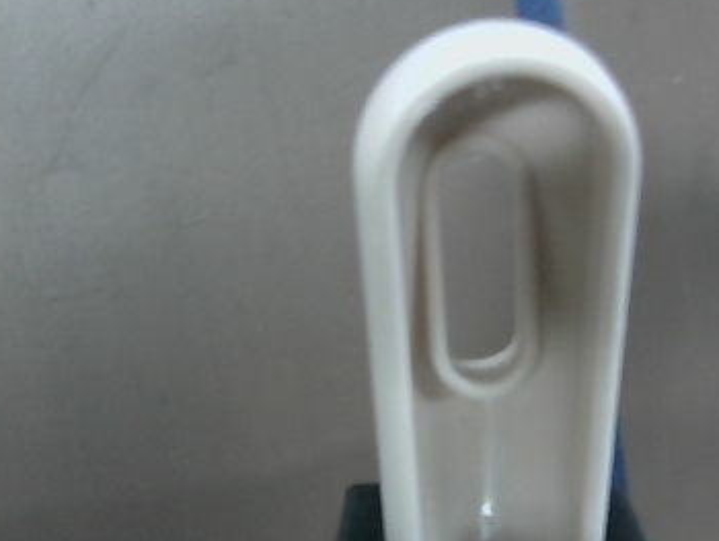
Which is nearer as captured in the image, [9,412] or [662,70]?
[662,70]

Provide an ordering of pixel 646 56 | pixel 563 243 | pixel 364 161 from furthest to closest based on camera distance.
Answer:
pixel 646 56, pixel 563 243, pixel 364 161

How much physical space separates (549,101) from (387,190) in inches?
1.21

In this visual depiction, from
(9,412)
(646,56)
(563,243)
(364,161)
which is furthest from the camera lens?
(9,412)

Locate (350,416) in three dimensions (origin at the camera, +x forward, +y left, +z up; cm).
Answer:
(23.2, 0.2, -3.5)

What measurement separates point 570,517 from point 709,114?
10.9cm

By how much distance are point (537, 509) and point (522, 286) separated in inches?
1.37

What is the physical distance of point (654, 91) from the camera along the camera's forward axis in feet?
0.695

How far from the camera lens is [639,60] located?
211 mm

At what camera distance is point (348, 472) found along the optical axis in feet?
0.770

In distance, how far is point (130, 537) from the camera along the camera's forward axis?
243 mm

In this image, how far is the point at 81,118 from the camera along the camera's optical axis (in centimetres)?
22.3

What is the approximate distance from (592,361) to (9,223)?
14.7 centimetres

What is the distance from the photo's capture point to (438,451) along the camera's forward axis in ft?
0.480

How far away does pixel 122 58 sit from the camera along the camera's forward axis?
22.0 cm

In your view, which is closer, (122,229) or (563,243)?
(563,243)

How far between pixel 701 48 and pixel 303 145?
9.1cm

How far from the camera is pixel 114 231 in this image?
8.98 inches

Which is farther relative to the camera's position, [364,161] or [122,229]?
[122,229]

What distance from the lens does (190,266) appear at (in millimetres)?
228

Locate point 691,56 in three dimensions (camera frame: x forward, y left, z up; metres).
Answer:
(0.210, -0.073, 0.047)

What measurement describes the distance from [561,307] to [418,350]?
2.3 cm

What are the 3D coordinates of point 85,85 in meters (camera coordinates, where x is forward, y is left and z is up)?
(0.222, 0.062, 0.042)
